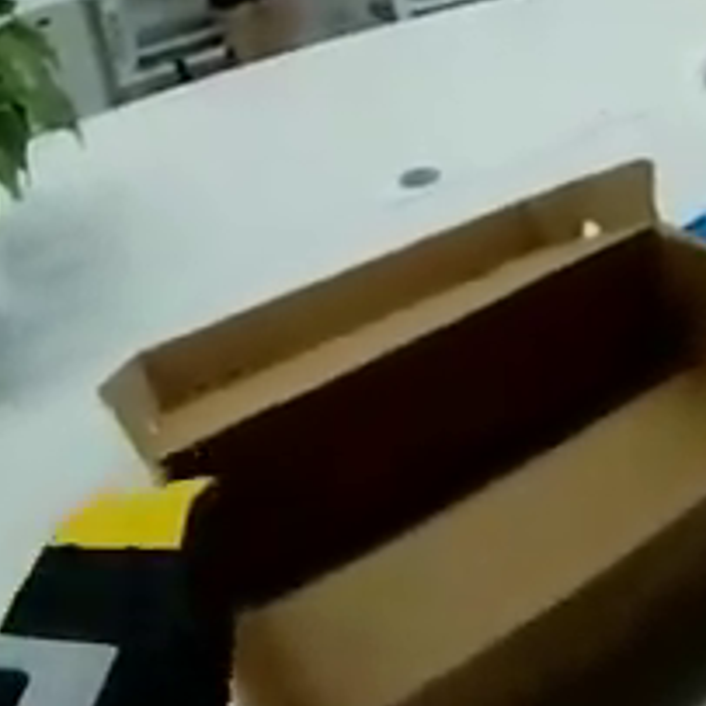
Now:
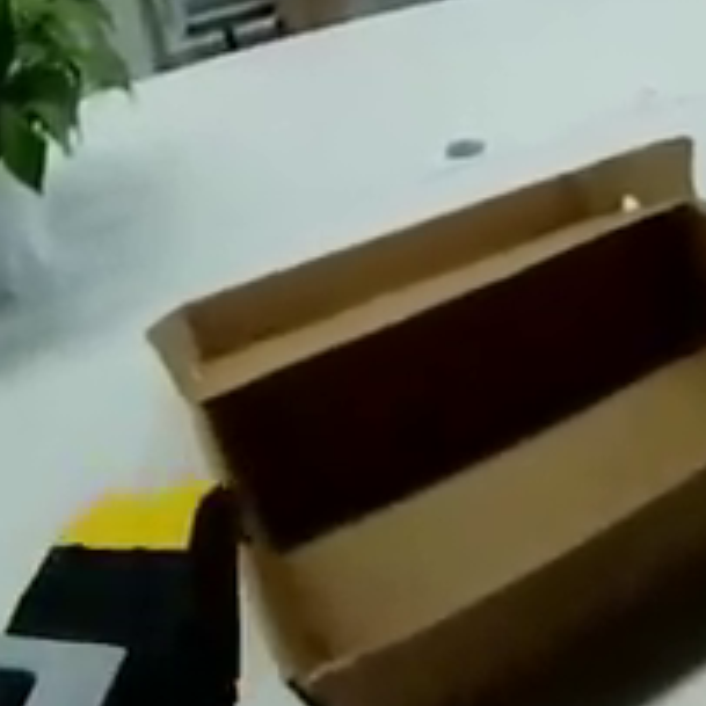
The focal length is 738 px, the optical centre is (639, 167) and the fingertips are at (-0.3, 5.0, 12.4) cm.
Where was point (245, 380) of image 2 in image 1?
[204, 434]
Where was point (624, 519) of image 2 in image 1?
[615, 564]
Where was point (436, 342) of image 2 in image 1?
[398, 383]
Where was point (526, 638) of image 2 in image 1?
[517, 686]
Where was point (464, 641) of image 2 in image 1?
[452, 696]
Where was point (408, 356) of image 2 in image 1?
[371, 399]
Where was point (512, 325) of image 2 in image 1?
[477, 361]
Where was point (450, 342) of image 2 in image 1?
[413, 382]
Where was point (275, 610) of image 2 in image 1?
[252, 677]
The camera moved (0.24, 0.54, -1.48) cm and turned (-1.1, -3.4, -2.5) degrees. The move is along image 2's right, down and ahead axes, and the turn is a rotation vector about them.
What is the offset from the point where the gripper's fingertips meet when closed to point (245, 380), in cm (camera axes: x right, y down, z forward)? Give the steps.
Same point in image 1: (204, 434)
Lens distortion: too large to triangulate
Depth by eye ~ 29.4 cm
Right of the camera ~ -18.1 cm
Down from the camera ~ 9.8 cm
From the fingertips = (right, down, depth) - fingertips = (-18.1, 9.8, 29.4) - (-0.3, 5.0, 12.4) = (-17.8, 4.8, 17.0) cm
Between the fingers? no
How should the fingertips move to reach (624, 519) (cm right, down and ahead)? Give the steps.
Same point in image 1: (615, 564)
Lens distortion: too large to triangulate
Depth by eye ~ 22.8 cm
Right of the camera ~ -0.5 cm
Down from the camera ~ 11.8 cm
From the fingertips = (right, down, depth) - fingertips = (-0.5, 11.8, 22.8) - (-0.3, 5.0, 12.4) = (-0.2, 6.8, 10.4) cm
Between the fingers? no
